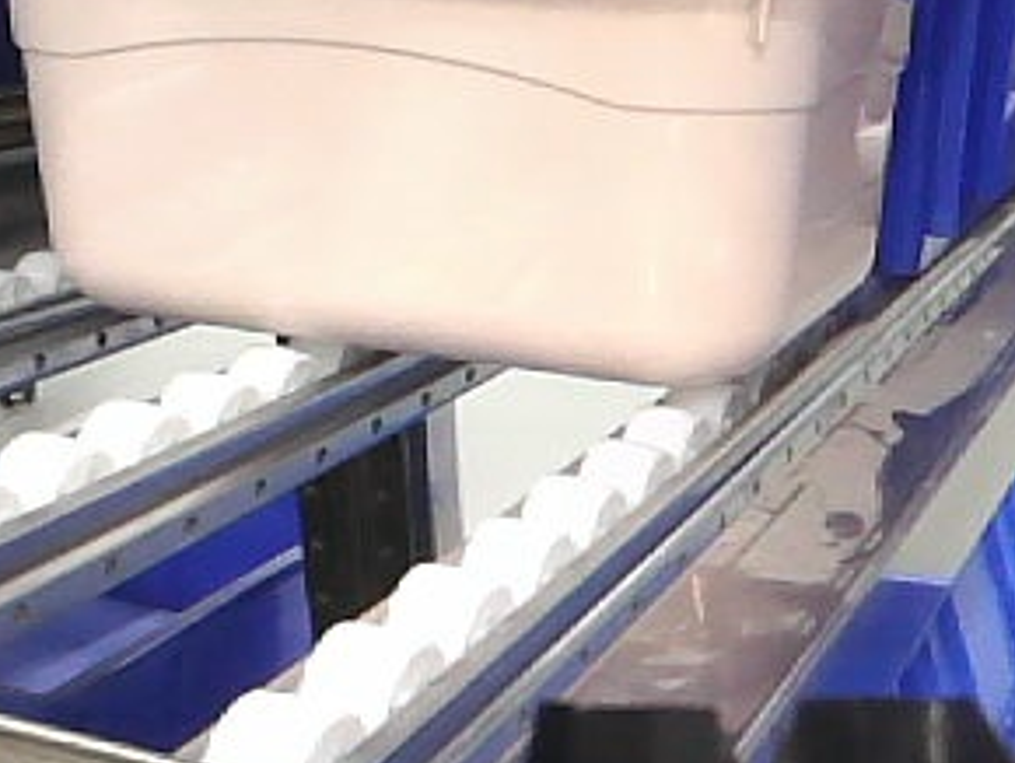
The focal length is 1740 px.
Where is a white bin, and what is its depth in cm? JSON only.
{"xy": [568, 134], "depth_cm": 53.0}
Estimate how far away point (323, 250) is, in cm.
57.3
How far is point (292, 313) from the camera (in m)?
0.59
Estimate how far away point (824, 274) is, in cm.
60.1
